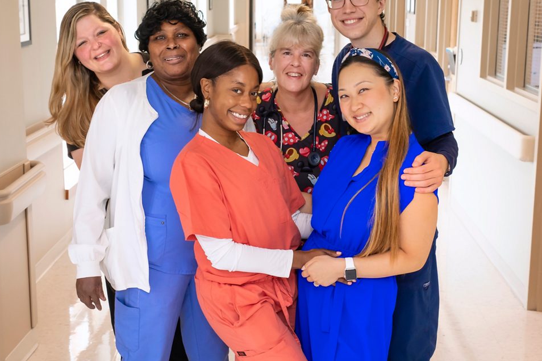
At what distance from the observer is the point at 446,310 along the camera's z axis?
13.1ft

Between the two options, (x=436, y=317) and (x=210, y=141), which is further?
(x=436, y=317)

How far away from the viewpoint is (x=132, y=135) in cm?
211

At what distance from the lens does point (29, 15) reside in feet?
14.7

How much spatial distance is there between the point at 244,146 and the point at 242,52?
28 cm

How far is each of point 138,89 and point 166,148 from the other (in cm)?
22

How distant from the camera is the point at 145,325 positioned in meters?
2.19

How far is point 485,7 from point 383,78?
150 inches

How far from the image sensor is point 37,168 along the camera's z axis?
3.31 meters

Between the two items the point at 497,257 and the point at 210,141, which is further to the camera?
the point at 497,257

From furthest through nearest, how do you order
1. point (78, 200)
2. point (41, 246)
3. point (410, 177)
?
1. point (41, 246)
2. point (78, 200)
3. point (410, 177)

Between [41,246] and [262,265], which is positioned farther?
[41,246]

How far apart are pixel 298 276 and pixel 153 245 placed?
475 mm

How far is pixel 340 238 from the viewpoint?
6.51ft

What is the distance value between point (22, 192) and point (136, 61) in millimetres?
864

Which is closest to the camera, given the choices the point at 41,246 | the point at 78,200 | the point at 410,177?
the point at 410,177

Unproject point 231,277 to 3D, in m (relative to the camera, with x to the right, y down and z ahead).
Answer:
(-0.11, 0.27, 1.93)

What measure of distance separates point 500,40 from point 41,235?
3670mm

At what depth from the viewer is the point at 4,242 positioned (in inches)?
120

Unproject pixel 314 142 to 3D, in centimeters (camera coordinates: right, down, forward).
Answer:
(15, -13, 233)

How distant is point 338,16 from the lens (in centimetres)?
229

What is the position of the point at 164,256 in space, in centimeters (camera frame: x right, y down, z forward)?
(-34, 24, 218)

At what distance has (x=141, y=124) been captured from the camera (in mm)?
2120
